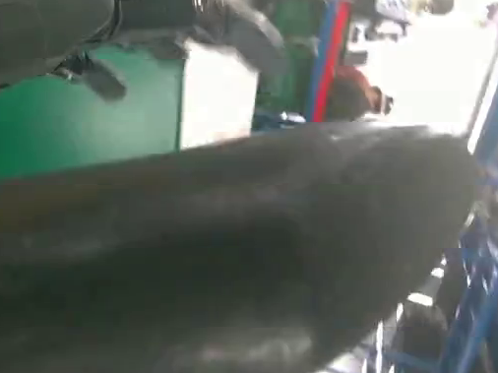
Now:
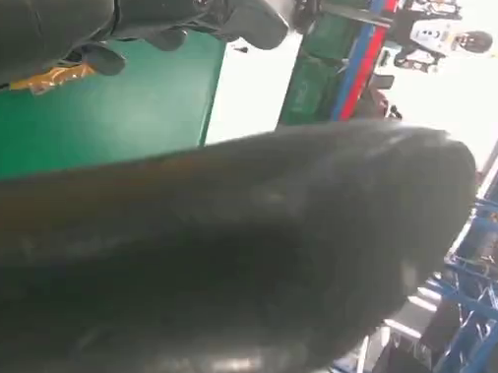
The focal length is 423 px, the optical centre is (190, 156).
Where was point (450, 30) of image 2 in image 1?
out of view
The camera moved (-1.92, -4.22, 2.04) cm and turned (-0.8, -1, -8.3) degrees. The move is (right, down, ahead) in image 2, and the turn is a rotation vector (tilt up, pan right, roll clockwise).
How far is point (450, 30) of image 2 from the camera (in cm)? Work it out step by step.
In image 1: out of view, so can't triangulate
Depth ~ 233.8 cm
